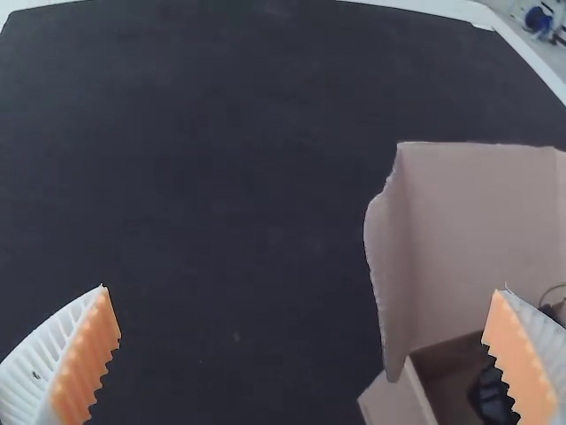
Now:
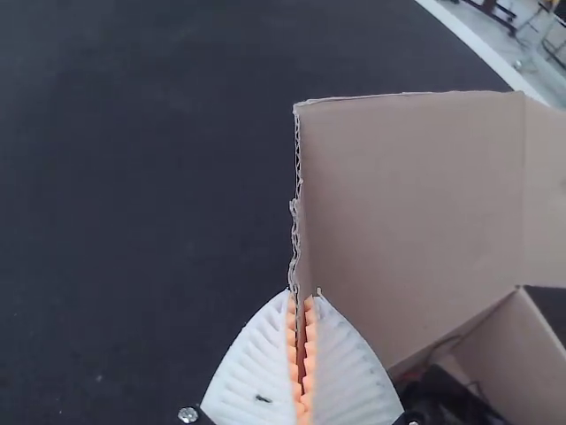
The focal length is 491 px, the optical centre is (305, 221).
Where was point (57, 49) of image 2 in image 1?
[198, 63]
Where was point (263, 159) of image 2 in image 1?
[378, 182]
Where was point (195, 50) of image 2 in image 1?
[324, 81]
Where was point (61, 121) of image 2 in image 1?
[208, 129]
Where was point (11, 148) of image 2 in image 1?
[161, 145]
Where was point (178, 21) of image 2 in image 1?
[307, 52]
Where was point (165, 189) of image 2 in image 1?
[299, 196]
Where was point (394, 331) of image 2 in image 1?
[467, 312]
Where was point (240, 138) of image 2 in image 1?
[361, 162]
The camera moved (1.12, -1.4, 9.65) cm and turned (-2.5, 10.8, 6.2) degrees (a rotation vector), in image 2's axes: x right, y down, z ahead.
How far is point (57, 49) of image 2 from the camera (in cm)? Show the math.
Match in image 1: (198, 63)
Lens distortion: too large to triangulate
Depth: about 45.3 cm
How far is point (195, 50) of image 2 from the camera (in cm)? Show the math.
Match in image 1: (324, 81)
Lens distortion: too large to triangulate
Depth: about 51.8 cm
